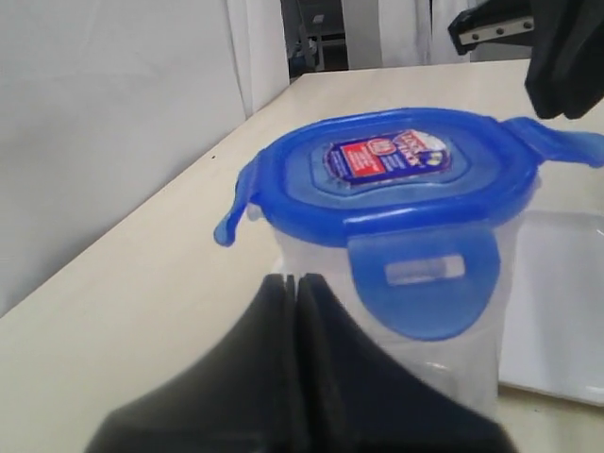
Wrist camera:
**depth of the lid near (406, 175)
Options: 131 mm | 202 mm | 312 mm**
131 mm

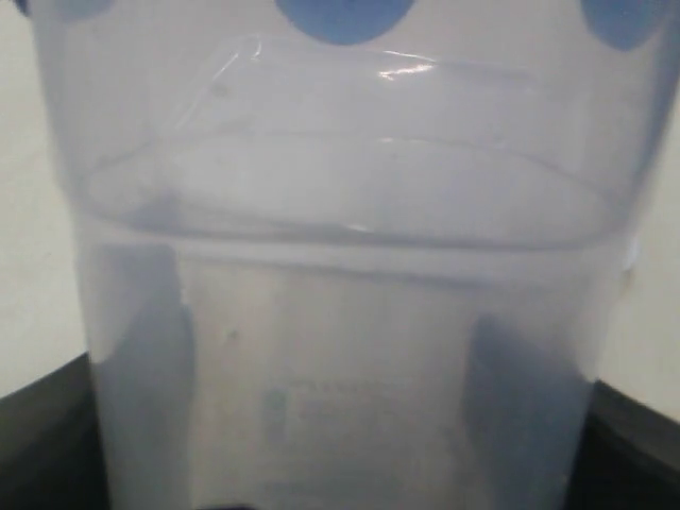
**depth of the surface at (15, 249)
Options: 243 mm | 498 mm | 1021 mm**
243 mm

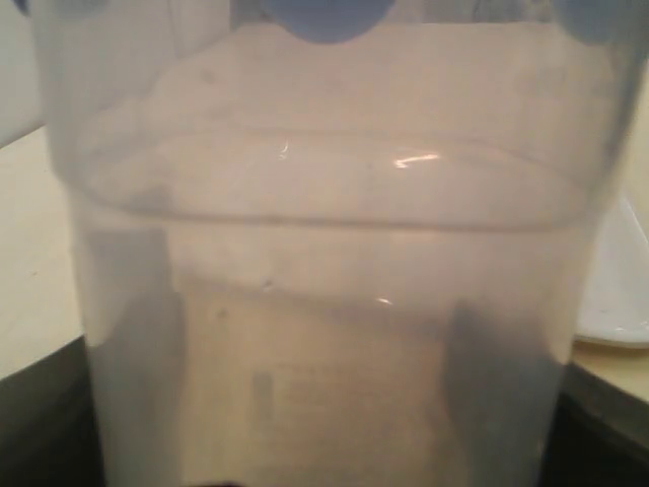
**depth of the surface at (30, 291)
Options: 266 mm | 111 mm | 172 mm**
266 mm

